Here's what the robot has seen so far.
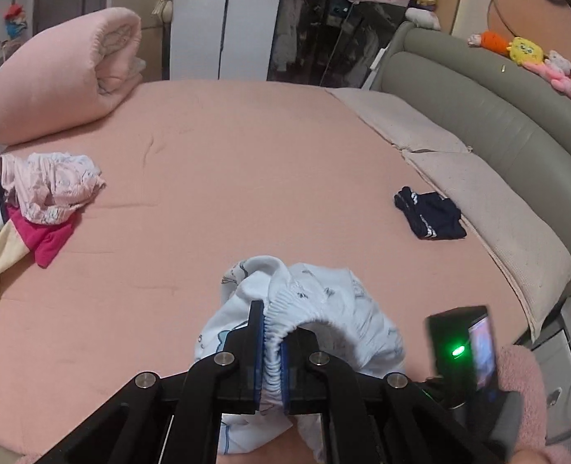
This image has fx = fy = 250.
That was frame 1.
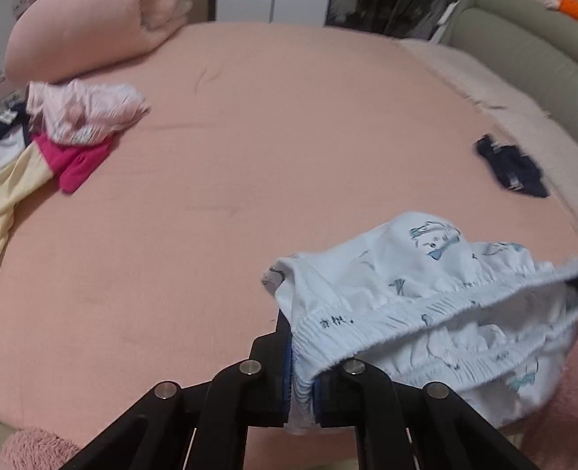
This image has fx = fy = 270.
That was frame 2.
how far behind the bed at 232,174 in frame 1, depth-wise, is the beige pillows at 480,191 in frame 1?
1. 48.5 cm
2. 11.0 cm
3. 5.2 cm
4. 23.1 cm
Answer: 2
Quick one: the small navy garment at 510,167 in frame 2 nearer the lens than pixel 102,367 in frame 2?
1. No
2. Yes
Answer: 1
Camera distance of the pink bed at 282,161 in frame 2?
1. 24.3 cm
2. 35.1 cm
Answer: 2
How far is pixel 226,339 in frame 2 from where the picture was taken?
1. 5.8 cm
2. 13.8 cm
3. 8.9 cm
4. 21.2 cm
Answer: 4
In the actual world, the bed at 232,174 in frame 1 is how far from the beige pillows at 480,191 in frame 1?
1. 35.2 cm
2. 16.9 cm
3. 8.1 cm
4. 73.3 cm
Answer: 4
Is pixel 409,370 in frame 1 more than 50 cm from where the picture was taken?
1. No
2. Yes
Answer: 1
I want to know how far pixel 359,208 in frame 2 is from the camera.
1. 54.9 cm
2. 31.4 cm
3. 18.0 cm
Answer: 2
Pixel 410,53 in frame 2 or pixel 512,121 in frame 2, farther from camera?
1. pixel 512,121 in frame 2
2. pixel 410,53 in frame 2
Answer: 2
